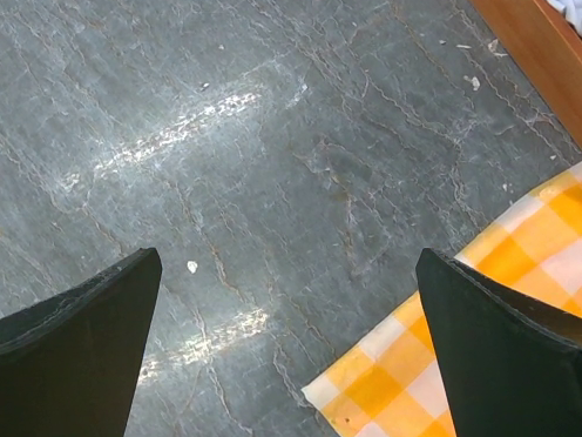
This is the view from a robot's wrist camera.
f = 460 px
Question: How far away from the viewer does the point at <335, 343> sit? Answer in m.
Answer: 0.277 m

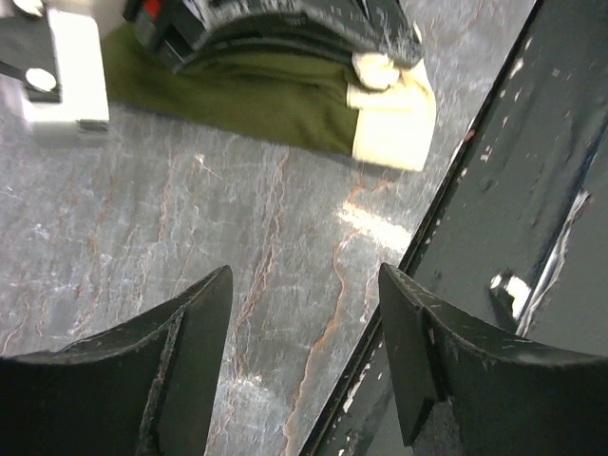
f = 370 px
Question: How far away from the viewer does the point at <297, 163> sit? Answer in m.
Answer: 0.207 m

